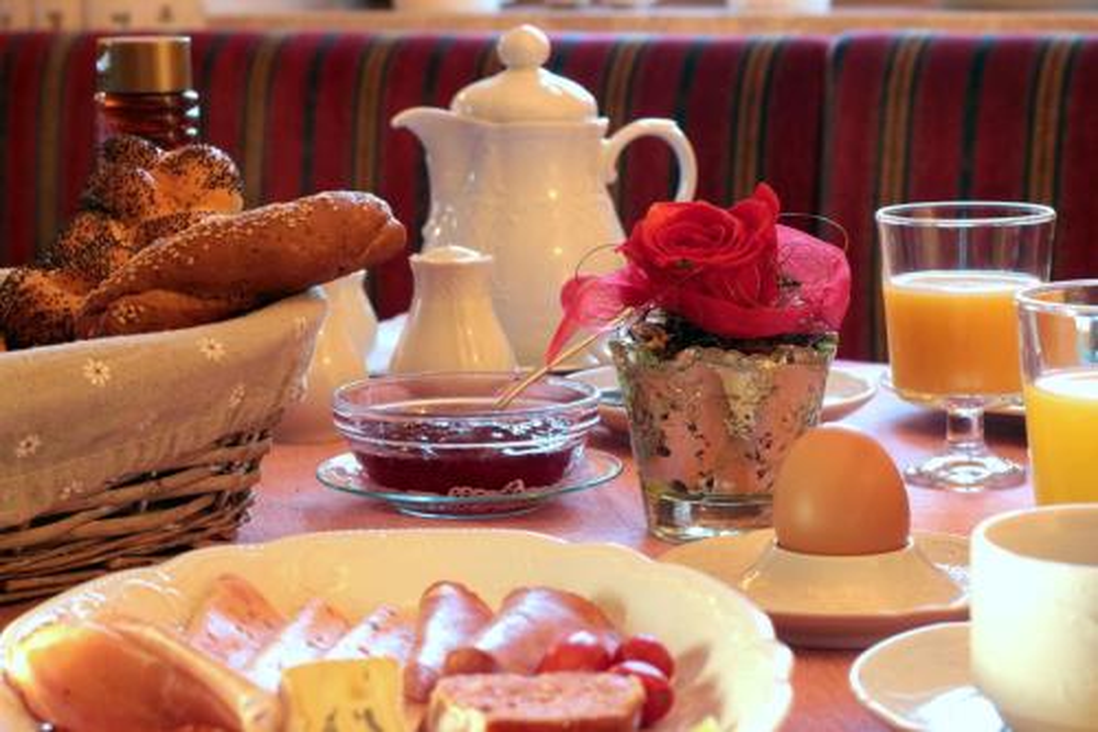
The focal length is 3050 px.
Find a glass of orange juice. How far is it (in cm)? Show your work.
Position in the image: (960, 322)
Edges: (958, 489), (962, 203)
Apparent span = sqrt((962 - 958)**2 + (489 - 203)**2) = 286 px
Physical span ~ 12.8 cm
Distance = focal length * physical span / apparent span = 3050 * 12.8 / 286 = 136.5 cm
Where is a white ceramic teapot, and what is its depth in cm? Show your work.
Position in the image: (530, 181)
Edges: (521, 27), (539, 361)
Apparent span = sqrt((539 - 521)**2 + (361 - 27)**2) = 334 px
Physical span ~ 16.8 cm
Distance = focal length * physical span / apparent span = 3050 * 16.8 / 334 = 153.4 cm
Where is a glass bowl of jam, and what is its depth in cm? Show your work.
Position in the image: (464, 431)
Edges: (337, 427), (587, 431)
Apparent span = sqrt((587 - 337)**2 + (431 - 427)**2) = 250 px
Physical span ~ 10.4 cm
Distance = focal length * physical span / apparent span = 3050 * 10.4 / 250 = 126.9 cm
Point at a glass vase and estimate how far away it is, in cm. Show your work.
Position in the image: (716, 427)
Edges: (646, 517), (828, 335)
Apparent span = sqrt((828 - 646)**2 + (517 - 335)**2) = 257 px
Physical span ~ 10.2 cm
Distance = focal length * physical span / apparent span = 3050 * 10.2 / 257 = 121.1 cm
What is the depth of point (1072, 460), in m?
1.180
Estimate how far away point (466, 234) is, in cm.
155.0
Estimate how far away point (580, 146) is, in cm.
153.9
